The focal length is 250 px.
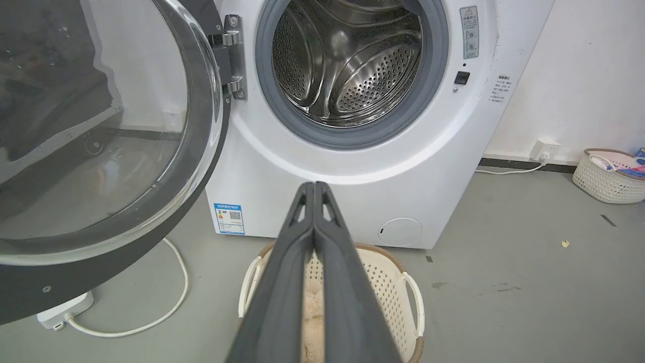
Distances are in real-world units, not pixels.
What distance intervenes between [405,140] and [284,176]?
27.0 cm

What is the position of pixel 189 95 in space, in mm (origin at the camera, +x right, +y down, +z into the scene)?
(-176, -108, 326)

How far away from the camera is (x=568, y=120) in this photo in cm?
100.4

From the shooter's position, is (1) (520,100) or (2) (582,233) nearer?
(2) (582,233)

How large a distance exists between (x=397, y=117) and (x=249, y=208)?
0.404 m

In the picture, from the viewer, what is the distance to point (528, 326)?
55.1cm

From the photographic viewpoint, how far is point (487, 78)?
421mm

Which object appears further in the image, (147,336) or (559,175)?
(559,175)

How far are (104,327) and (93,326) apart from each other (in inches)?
0.87

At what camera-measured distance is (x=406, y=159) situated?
53.3 cm

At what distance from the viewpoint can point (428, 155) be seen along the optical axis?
513 millimetres

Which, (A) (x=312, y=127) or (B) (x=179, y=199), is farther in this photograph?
(A) (x=312, y=127)

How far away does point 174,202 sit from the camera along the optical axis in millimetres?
295

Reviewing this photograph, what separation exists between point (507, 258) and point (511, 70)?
573 millimetres

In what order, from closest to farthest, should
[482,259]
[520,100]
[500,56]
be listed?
[500,56] → [482,259] → [520,100]

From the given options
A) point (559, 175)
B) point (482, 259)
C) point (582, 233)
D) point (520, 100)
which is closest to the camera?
point (482, 259)

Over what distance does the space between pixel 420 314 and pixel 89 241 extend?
447mm

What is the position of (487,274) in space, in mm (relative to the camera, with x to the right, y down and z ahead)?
(459, 272, 665)

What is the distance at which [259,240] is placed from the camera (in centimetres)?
69.5

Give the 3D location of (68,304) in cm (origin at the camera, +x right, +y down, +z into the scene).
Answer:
(-52.7, 26.9, 48.2)

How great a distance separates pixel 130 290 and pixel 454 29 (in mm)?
848

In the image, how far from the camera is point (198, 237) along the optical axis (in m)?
0.692

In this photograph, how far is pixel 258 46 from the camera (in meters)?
0.422
